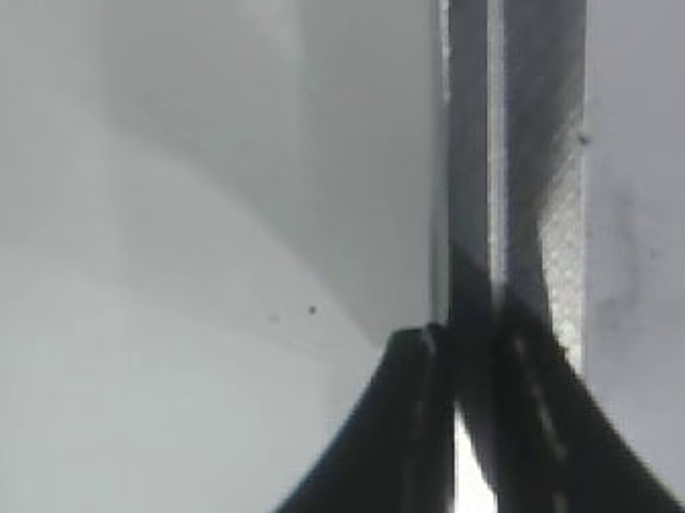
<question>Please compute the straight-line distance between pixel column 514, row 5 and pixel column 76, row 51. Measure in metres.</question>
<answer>0.049 m</answer>
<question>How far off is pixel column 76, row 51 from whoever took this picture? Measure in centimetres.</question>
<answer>11.5 cm</answer>
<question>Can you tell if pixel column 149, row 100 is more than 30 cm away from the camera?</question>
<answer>No</answer>
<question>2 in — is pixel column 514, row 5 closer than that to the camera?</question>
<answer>No</answer>
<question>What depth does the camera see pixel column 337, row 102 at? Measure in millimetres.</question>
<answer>116 mm</answer>
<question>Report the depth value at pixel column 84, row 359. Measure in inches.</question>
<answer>5.2 in</answer>
